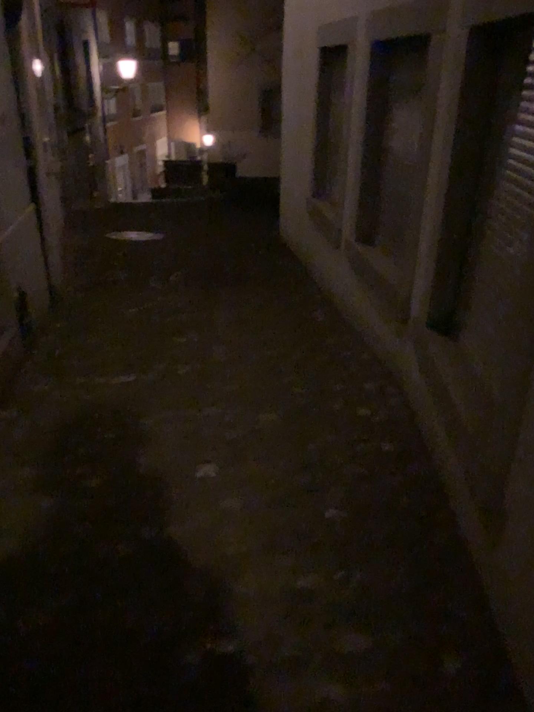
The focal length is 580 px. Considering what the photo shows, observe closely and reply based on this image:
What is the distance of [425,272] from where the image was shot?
251cm

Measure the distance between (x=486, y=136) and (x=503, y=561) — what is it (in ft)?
4.77

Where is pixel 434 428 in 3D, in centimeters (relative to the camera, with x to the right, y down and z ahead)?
(67, 32, 232)

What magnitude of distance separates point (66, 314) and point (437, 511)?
3.03 metres

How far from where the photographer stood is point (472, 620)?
1620mm

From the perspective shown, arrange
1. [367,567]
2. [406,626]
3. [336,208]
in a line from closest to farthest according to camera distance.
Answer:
[406,626] → [367,567] → [336,208]

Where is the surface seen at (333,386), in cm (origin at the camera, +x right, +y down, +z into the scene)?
(37, 21, 313)

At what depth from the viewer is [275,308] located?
444cm

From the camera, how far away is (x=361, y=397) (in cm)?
300

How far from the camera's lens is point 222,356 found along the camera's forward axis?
3545 mm

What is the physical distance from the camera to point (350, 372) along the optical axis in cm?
329

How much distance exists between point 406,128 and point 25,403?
245 centimetres

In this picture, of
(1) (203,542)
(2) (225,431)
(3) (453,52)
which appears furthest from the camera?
(2) (225,431)

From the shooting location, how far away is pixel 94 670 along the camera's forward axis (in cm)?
150

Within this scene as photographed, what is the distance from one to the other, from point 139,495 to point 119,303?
255 cm

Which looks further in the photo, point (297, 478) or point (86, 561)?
point (297, 478)

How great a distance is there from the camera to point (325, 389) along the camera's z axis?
310 cm

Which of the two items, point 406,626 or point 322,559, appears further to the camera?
point 322,559

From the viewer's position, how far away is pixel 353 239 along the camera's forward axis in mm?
3879

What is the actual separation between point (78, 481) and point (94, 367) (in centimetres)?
116

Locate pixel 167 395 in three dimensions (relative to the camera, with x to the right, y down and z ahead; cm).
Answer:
(-52, 24, 303)

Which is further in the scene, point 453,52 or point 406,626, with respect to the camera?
point 453,52

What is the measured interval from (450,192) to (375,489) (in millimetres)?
1223
